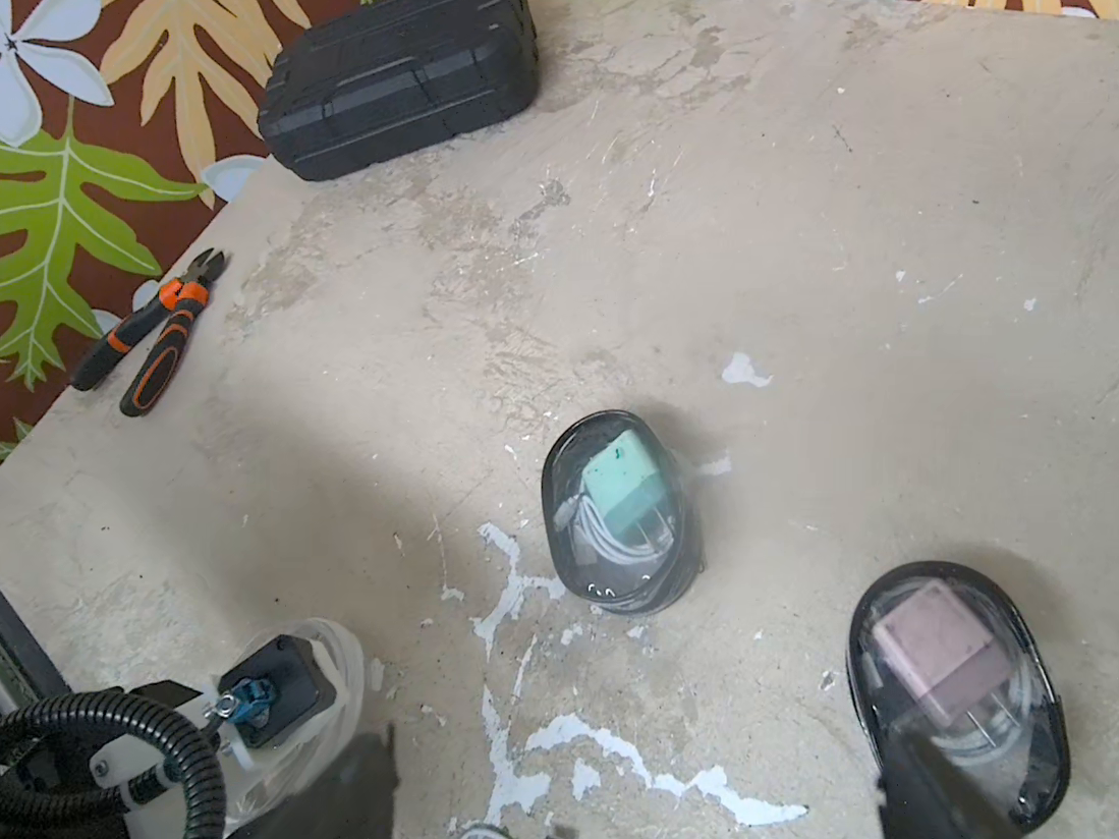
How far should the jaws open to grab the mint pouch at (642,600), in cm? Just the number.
8.1
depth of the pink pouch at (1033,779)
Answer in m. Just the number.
0.266
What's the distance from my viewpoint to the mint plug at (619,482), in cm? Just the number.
37.6
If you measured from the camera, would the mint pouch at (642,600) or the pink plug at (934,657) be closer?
pink plug
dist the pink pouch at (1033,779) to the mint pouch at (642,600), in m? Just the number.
0.176
